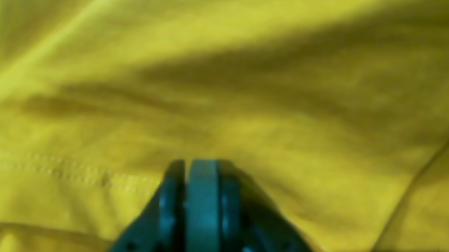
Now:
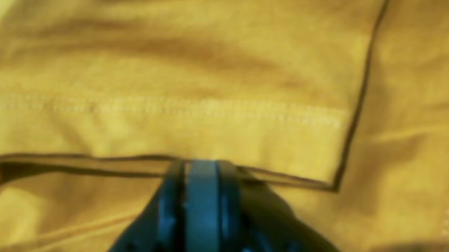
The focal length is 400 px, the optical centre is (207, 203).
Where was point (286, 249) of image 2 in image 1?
on the gripper
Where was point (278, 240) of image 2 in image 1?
on the gripper
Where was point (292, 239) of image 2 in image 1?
on the gripper
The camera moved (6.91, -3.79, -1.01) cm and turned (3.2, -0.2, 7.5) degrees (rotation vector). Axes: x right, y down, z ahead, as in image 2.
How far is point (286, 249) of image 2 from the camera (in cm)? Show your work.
Match in image 1: it moves with the camera, so can't triangulate
Estimated depth ≈ 8.1 cm
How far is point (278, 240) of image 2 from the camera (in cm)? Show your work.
Match in image 1: it moves with the camera, so can't triangulate
Estimated depth ≈ 8.3 cm
